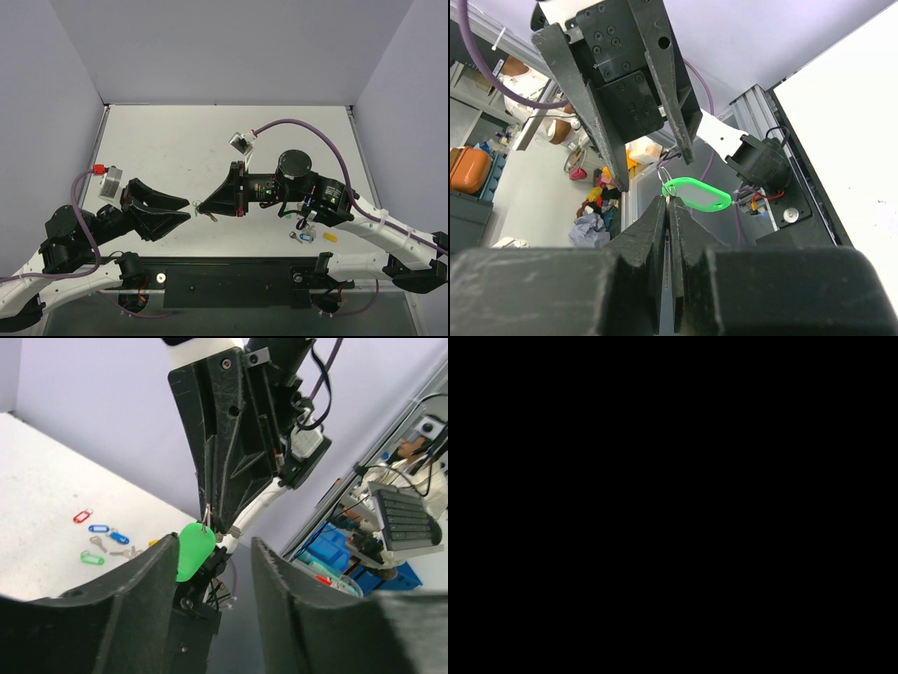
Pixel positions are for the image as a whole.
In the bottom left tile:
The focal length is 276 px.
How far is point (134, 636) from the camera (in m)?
0.08
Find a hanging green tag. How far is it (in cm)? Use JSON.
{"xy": [195, 551], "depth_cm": 16.4}
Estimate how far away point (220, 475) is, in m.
0.18
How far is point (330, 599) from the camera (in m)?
0.07
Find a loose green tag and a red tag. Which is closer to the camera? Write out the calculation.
Loose green tag: at (91, 558), depth ≈ 60.4 cm
Red tag: at (82, 516), depth ≈ 68.4 cm
Comparison: 60.4 < 68.4
Closer to the camera: loose green tag
